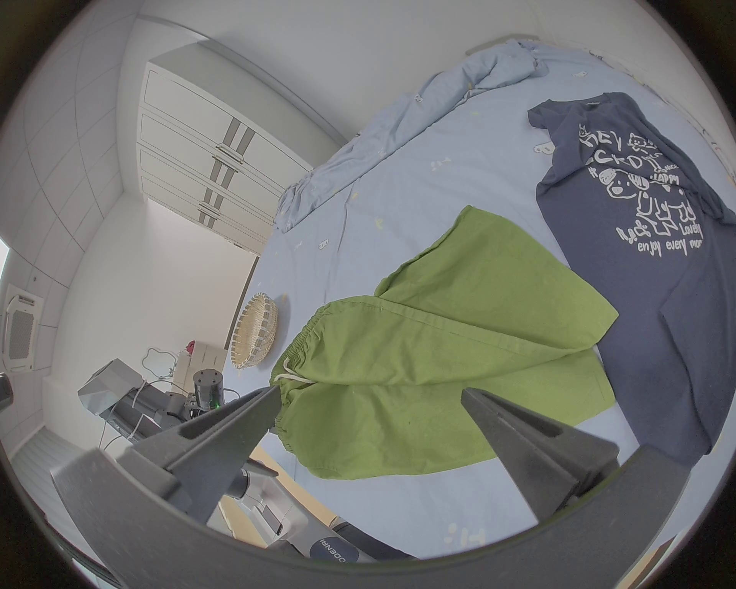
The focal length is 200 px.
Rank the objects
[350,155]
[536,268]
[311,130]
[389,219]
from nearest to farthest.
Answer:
[536,268] → [389,219] → [350,155] → [311,130]

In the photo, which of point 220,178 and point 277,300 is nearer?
point 277,300

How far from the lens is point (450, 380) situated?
0.209 meters

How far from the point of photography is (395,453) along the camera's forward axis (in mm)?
206

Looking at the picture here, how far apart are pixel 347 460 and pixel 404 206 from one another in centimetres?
47.4

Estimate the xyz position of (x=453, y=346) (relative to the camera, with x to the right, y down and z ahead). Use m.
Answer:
(0.101, 0.060, 0.217)

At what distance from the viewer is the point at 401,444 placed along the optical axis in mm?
209

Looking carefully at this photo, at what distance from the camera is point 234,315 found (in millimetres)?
3094

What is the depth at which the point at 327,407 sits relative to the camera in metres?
0.290

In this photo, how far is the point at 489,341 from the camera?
190mm

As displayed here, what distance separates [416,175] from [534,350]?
0.430 metres

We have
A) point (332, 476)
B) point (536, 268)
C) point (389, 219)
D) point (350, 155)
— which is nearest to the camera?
point (536, 268)

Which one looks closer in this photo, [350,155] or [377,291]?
[377,291]

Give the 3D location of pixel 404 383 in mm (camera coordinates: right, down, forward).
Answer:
(47, 113, 237)

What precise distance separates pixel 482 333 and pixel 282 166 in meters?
1.542

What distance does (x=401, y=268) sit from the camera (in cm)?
31.0

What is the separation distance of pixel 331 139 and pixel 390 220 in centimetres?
152.7

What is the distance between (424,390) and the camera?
225 millimetres

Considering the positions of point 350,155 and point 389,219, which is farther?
point 350,155

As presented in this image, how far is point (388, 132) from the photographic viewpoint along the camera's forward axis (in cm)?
54.0

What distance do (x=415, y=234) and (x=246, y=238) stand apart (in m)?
2.286

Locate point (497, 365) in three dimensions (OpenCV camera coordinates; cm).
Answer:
(13.6, 7.3, 17.8)

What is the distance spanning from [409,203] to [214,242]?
12.325 ft
